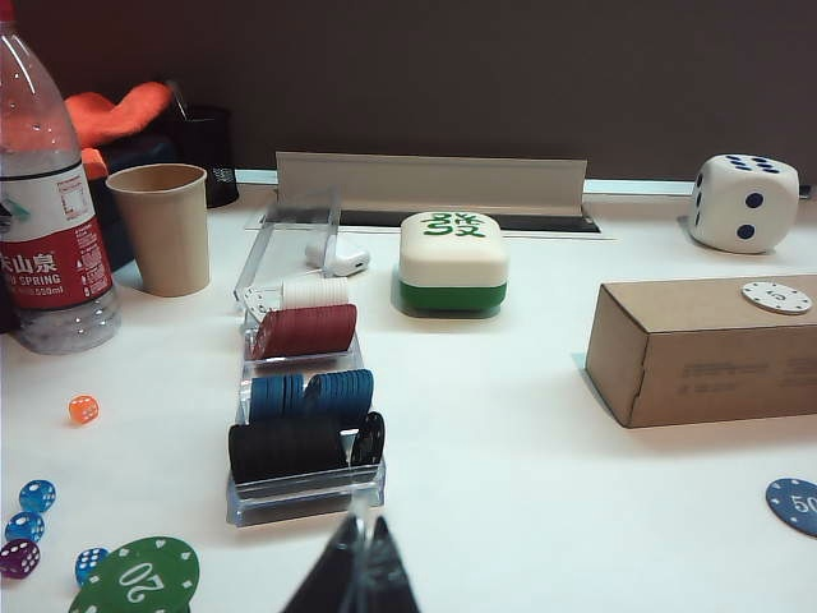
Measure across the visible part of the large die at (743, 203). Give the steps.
Actual span ≈ 10.0 cm
Edge pixels: (737, 252), (749, 156)
Span in the image = √((749 − 737)² + (252 − 156)²) = 97 px
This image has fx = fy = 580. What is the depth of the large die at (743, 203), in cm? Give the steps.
Depth = focal length × actual span / span in the image = 580 × 10.0 / 97 = 59.8 cm
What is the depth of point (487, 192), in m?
0.706
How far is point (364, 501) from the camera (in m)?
0.294
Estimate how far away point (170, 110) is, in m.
0.642
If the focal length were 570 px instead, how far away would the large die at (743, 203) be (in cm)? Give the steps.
Depth = focal length × actual span / span in the image = 570 × 10.0 / 97 = 58.8 cm
